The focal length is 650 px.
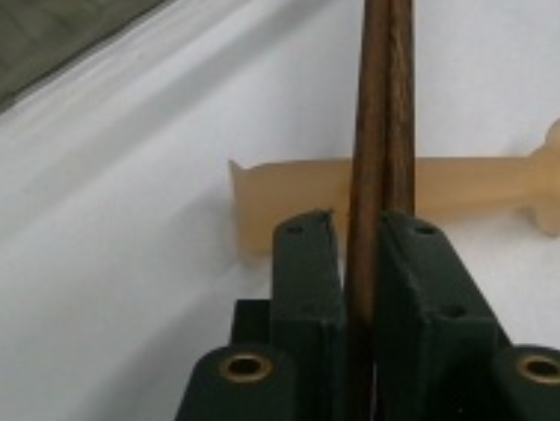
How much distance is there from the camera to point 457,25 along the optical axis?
0.19 meters

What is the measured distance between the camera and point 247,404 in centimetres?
6.3

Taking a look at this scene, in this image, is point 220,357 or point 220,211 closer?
point 220,357

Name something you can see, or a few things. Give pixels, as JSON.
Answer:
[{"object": "see-through plastic spoon", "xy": [558, 173]}]

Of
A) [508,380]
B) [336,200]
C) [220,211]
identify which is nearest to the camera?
[508,380]

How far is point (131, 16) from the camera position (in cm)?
17.8

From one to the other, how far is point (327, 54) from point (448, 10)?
0.143ft

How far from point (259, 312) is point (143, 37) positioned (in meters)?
0.12

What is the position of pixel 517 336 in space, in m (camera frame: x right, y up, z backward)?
(0.051, -0.027, -0.135)

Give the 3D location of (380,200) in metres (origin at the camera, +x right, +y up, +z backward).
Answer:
(0.018, 0.002, -0.111)

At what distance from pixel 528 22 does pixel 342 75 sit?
2.52 inches

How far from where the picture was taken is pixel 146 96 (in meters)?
0.17

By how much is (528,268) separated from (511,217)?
14mm

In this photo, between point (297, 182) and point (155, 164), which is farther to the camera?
point (155, 164)

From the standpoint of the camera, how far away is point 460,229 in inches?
5.93

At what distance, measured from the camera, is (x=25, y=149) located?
0.509 ft

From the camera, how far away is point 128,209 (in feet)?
0.49

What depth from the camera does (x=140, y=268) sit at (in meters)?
0.14
